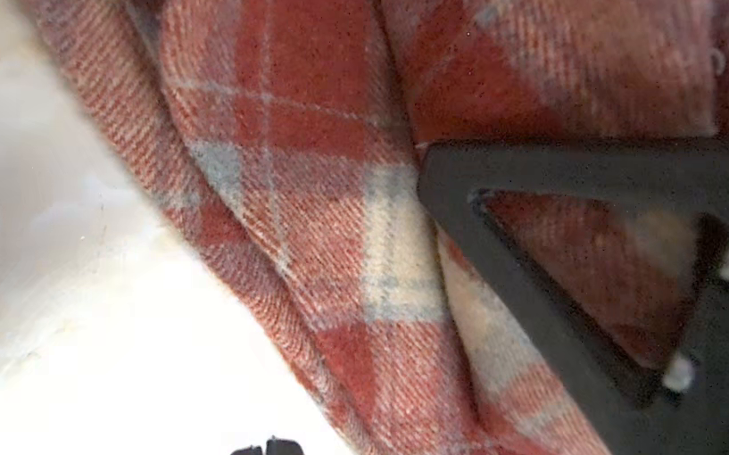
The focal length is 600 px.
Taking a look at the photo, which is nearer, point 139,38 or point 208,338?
point 139,38

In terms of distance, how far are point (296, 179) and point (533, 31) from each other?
61 mm

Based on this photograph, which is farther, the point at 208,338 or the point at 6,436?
the point at 208,338

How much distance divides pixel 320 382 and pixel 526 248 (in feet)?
0.212

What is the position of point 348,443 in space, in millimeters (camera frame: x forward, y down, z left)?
(190, 59, 7)

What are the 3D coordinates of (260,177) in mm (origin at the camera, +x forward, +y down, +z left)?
(141, -12, 25)

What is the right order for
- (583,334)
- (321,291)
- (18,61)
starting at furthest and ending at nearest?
(321,291) → (583,334) → (18,61)

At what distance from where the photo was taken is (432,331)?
0.179 metres

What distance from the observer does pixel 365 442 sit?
0.611 ft

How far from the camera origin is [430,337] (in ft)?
0.586

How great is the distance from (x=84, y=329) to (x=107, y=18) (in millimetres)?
66

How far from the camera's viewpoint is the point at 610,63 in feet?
0.423

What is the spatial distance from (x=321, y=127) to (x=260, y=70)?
21 millimetres

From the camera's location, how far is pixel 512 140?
0.145 meters

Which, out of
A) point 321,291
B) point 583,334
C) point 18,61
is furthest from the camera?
point 321,291

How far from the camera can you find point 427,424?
0.596 ft

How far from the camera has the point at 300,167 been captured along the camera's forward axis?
0.146m

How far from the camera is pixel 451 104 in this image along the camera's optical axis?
0.149m

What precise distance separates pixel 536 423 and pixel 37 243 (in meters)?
0.132

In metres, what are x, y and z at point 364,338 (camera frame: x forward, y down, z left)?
(0.168, 0.027, 0.001)

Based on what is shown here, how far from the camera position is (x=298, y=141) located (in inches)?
5.69

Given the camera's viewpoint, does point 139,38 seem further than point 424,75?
No
